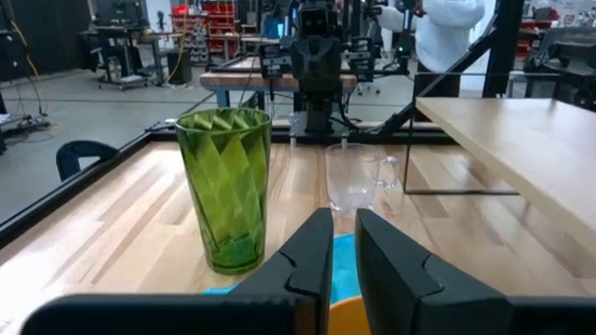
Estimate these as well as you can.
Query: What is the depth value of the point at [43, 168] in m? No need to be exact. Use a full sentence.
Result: Seen from the camera, the point at [43, 168] lies at a depth of 2.7 m.
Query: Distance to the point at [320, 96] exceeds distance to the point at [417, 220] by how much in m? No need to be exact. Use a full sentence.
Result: Along the optical axis, the point at [320, 96] lies beyond the point at [417, 220] by 0.3 m.
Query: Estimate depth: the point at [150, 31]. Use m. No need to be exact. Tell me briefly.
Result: The point at [150, 31] sits 4.7 m from the camera.
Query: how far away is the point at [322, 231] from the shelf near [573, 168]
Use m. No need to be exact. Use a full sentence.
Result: The direct distance between the shelf near [573, 168] and the point at [322, 231] works out to 0.3 m.
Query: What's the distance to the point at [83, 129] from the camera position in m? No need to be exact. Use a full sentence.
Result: The camera sees the point at [83, 129] at a depth of 3.3 m.
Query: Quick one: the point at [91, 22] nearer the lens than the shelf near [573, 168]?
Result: No
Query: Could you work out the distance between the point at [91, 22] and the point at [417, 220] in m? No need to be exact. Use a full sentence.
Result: The real-world distance between the point at [91, 22] and the point at [417, 220] is approximately 5.8 m.
